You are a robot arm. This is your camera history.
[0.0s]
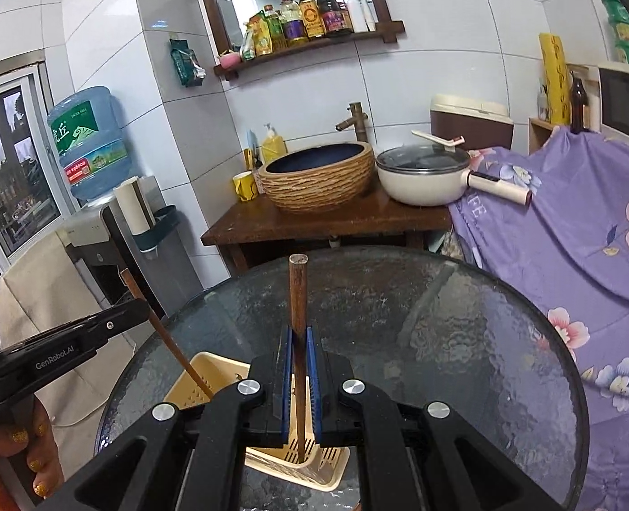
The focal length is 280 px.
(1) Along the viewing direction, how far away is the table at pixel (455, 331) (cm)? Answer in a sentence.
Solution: I'd estimate 37.8 centimeters.
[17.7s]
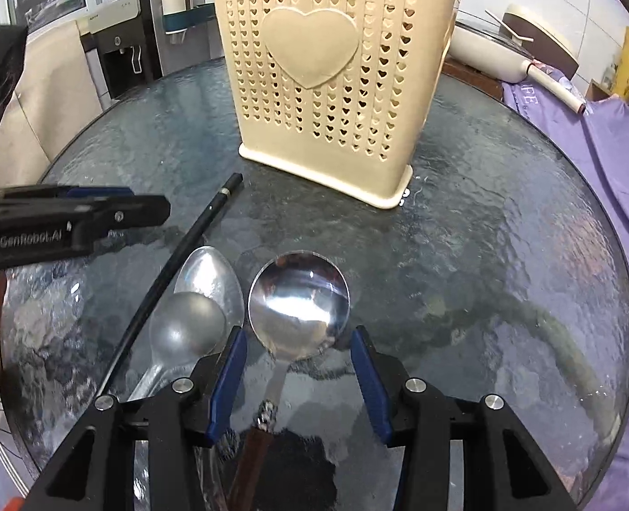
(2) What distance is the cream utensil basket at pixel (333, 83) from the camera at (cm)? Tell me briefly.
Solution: About 13.1 centimeters from the camera.
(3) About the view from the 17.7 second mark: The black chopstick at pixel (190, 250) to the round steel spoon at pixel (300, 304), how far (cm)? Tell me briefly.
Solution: 8.1 centimeters or so.
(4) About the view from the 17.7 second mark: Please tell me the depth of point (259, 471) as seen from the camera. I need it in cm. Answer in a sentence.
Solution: Point (259, 471) sits about 9.1 centimeters away.
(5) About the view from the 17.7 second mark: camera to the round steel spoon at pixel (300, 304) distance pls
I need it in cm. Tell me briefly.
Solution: About 11.8 centimeters.
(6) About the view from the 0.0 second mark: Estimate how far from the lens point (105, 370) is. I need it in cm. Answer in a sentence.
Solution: I'd say 87.8 centimeters.
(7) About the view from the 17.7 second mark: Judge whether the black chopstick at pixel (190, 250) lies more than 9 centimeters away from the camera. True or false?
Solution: True
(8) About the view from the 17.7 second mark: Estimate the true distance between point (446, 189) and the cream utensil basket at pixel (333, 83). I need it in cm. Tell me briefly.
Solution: About 12.6 centimeters, straight-line.
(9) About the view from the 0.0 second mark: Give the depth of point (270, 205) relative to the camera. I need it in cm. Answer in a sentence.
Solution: That's 100.2 centimeters.
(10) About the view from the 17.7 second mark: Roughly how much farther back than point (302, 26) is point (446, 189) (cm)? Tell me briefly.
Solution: Approximately 9.6 centimeters.
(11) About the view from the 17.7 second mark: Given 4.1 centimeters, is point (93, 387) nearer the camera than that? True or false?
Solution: False
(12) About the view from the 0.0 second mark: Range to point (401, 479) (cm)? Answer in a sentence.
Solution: The camera is 4.2 centimeters from point (401, 479).
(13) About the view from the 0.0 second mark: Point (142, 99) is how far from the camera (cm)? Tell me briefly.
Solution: Roughly 70.2 centimeters.
